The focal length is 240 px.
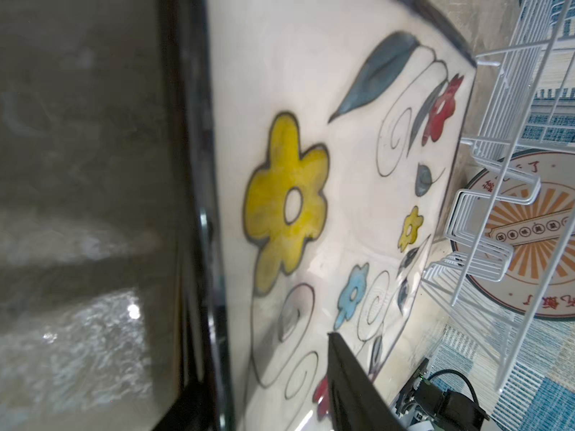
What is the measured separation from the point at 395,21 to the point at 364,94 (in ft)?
0.070

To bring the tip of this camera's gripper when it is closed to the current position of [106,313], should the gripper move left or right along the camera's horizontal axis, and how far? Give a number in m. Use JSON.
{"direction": "left", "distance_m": 0.064}

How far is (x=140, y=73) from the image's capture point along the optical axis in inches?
2.86

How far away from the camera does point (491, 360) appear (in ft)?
2.703

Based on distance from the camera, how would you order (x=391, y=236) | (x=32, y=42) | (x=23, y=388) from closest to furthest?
(x=32, y=42) < (x=23, y=388) < (x=391, y=236)

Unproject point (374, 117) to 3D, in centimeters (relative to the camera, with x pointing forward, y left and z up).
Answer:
(9.3, -3.3, 3.5)

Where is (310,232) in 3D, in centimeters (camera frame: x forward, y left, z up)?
(9.8, -0.9, -0.6)

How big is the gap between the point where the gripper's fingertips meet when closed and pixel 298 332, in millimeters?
23

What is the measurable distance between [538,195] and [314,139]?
382mm

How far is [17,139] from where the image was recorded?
0.060 meters

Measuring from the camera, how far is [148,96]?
0.249 feet

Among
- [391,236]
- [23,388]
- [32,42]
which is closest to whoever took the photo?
[32,42]

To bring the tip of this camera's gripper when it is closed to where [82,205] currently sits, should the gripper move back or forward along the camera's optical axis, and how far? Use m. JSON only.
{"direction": "back", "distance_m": 0.021}

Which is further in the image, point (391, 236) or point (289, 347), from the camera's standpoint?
point (391, 236)

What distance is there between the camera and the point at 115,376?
0.325 ft

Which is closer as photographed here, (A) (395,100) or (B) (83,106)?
(B) (83,106)

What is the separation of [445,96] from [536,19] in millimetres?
430

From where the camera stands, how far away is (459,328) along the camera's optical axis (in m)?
0.884

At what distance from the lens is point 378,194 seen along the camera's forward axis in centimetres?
12.3

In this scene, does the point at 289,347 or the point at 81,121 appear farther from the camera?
the point at 289,347

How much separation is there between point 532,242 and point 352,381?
0.372 m

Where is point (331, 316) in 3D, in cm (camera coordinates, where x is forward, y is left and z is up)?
(13.5, -2.4, -5.2)

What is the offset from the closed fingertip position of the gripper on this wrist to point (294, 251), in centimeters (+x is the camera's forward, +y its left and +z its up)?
(0.1, -0.6, 3.5)

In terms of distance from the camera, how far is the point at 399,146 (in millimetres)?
120

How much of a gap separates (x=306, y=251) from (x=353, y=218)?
3.0 centimetres

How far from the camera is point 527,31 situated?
36.9 cm

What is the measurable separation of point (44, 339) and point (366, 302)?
0.161 m
